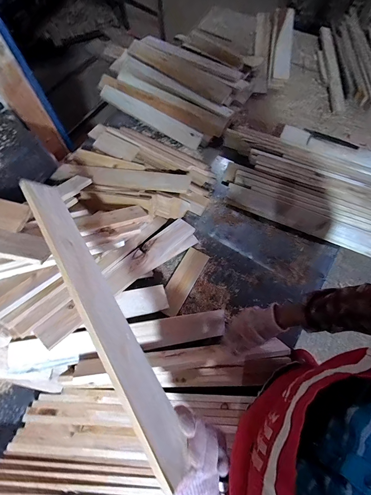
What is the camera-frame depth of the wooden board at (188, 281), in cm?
77.8
